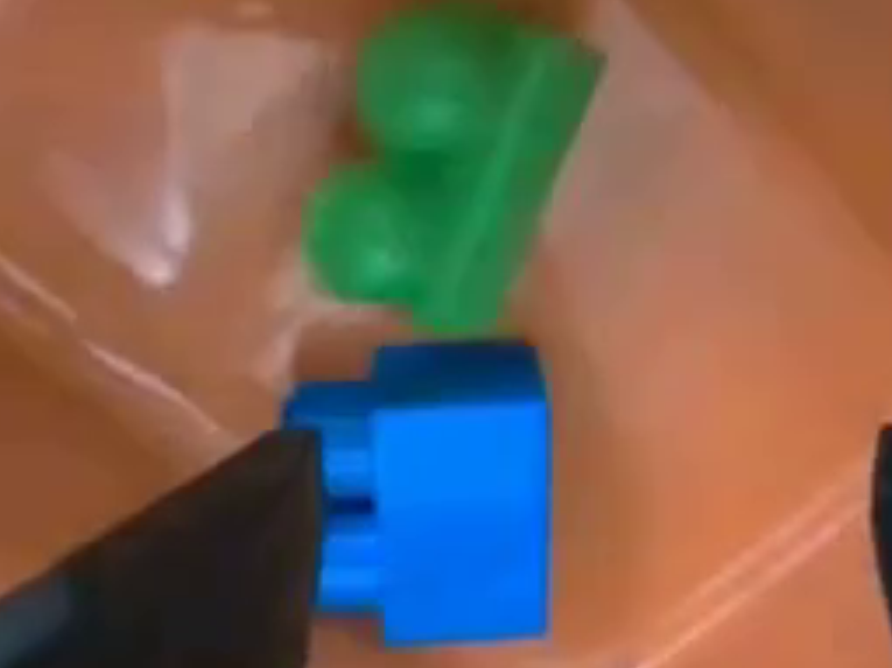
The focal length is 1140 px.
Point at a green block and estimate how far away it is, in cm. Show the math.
Pixel: (477, 85)
Edge pixels: (386, 304), (501, 11)
Size in the image = √((501 - 386)² + (304 - 11)²) = 315 px
True size ≈ 6.5 cm
Depth = focal length · true size / size in the image = 1140 · 6.5 / 315 = 23.5 cm
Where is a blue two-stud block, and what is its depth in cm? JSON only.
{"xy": [439, 428], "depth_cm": 23.2}
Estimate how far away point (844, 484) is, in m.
0.302
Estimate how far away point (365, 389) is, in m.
0.264
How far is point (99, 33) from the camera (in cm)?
24.1
